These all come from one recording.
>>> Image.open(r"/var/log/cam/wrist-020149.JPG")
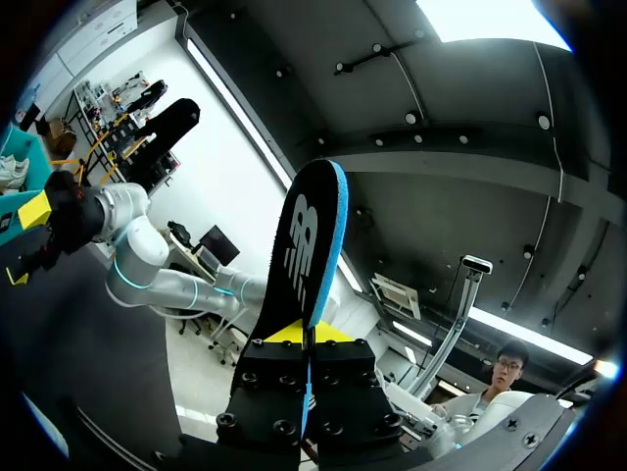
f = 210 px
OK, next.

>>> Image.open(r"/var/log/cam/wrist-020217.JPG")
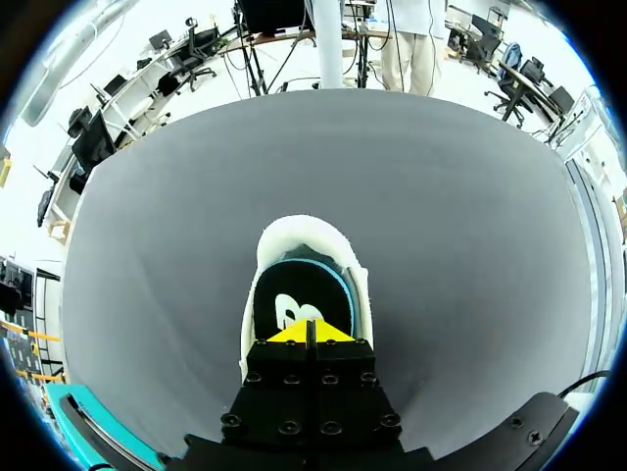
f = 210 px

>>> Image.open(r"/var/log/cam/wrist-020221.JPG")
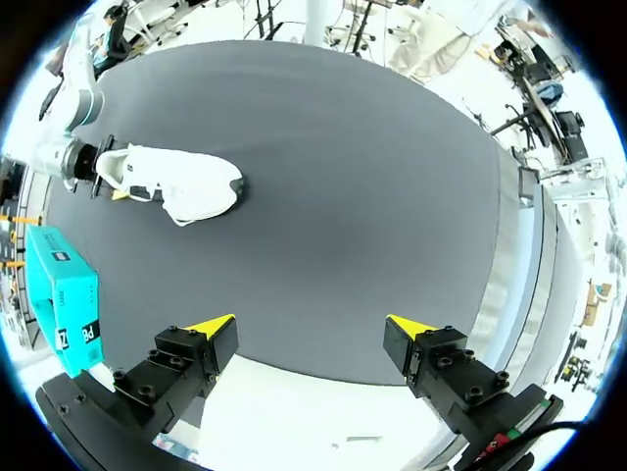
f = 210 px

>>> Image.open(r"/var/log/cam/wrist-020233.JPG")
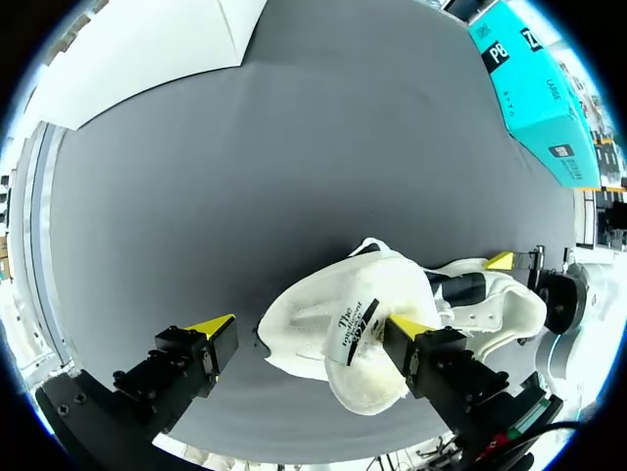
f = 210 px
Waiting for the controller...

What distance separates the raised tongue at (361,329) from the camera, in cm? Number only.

9

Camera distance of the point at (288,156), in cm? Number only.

18

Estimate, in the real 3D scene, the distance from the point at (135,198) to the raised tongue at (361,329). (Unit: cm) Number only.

26

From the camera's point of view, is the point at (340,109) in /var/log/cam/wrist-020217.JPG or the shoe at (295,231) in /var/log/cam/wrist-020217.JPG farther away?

point at (340,109) in /var/log/cam/wrist-020217.JPG

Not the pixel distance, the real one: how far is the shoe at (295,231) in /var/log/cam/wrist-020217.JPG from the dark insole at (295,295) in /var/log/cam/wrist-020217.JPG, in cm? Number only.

4

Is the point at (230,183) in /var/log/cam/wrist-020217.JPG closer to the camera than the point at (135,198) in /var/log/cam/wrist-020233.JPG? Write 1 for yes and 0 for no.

0

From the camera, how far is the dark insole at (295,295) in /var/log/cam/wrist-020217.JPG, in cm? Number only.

11

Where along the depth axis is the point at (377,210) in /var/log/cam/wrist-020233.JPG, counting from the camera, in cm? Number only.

19

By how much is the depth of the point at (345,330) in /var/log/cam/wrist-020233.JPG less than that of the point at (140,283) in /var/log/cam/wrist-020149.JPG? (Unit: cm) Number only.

19

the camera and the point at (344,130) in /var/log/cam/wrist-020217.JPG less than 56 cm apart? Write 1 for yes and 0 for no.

1

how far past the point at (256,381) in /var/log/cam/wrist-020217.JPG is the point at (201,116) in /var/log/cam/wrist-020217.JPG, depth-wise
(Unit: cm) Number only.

27

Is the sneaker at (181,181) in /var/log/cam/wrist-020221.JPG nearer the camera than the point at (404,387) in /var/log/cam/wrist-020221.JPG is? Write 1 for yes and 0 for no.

1

